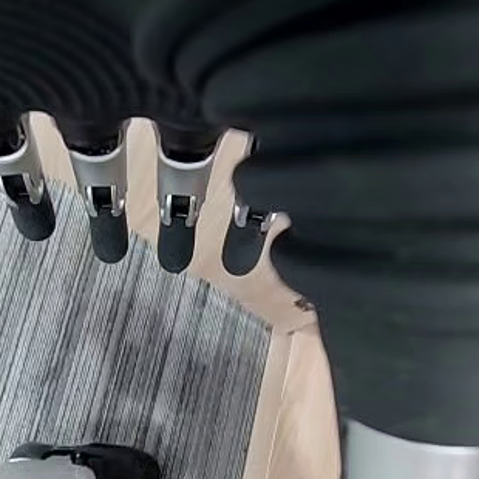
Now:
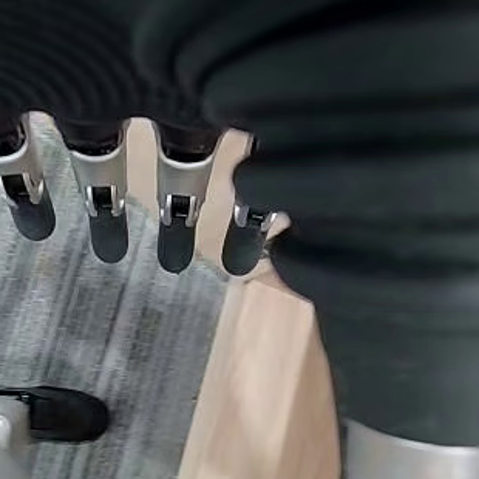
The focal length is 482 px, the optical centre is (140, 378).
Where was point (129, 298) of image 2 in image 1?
[173, 353]
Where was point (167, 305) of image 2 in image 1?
[211, 357]
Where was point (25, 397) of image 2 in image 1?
[78, 457]
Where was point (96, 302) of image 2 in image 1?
[142, 358]
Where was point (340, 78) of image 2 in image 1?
on the gripper
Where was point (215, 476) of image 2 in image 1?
out of view
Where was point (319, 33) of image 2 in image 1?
on the gripper
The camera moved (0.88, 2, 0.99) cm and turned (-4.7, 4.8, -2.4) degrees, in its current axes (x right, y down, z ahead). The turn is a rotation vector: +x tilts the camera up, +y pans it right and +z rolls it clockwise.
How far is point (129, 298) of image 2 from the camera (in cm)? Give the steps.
Same point in image 1: (173, 353)
Lens distortion: small
With the camera's turn undone = (173, 353) rotated by (4.7, -4.8, 2.4) degrees = (135, 314)
Disparity in y = 314 - 298 = 16 px
Pixels from centre = 314 - 378 = -64 px
Depth = (focal length * move down - pixels from centre * move ahead) / disparity = (482 * 2 - (-64) * 0.99) / 16 = (964 - (-63.36)) / 16 = 1027.36 / 16 = 64.2 cm
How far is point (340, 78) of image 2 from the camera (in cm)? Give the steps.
Same point in image 1: it moves with the camera, so can't triangulate
Estimated depth: about 4.6 cm
